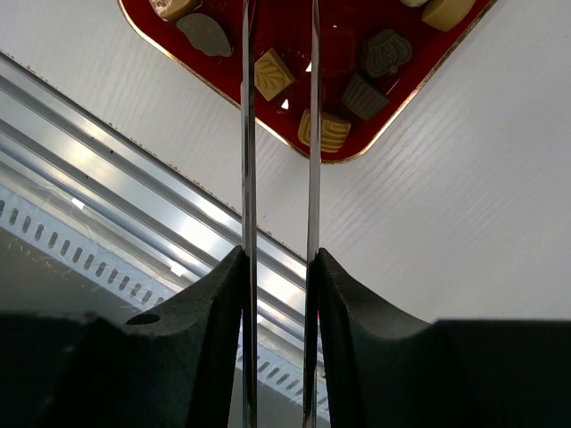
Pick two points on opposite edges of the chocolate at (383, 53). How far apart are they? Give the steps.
Actual span ≈ 2.2 cm
Opposite edges: (369, 39), (398, 68)
Span in the image = √((398 - 369)² + (68 - 39)²) = 41 px
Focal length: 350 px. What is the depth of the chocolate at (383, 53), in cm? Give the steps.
Depth = focal length × actual span / span in the image = 350 × 2.2 / 41 = 18.8 cm
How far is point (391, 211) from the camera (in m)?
0.240
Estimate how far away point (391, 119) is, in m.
0.194
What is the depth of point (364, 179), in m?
0.233
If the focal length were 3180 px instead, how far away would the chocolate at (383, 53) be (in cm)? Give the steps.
Depth = focal length × actual span / span in the image = 3180 × 2.2 / 41 = 170.6 cm
